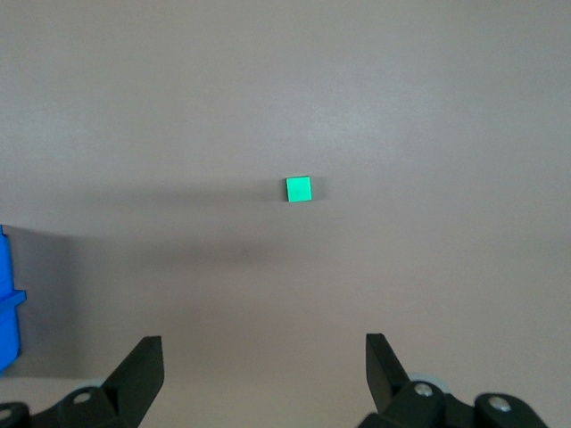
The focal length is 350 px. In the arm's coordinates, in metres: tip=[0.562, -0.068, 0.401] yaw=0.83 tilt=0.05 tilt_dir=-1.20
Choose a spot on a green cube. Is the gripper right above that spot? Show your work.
Green cube: at (299, 189)
Going straight down, the gripper lands at: (284, 211)
Gap right in the picture ≈ 0.023 m
Gap up in the picture ≈ 0.039 m
Picture right, in the arm's axes = (cos(yaw), sin(yaw)) = (cos(0.83), sin(0.83)) = (0.675, 0.738)
Picture up, in the arm's axes = (-sin(yaw), cos(yaw)) = (-0.738, 0.675)
Move = gap right × picture right + gap up × picture up = 0.023 × (0.675, 0.738) + 0.039 × (-0.738, 0.675) = (-0.013, 0.043) m
New position = tip + move = (0.562, -0.068) + (-0.013, 0.043) = (0.549, -0.025) m
Distance to move = √((-0.013)² + 0.043²) = 0.045 m
Lined up (within 0.02 m)? 0.045 ≥ 0.02, so no
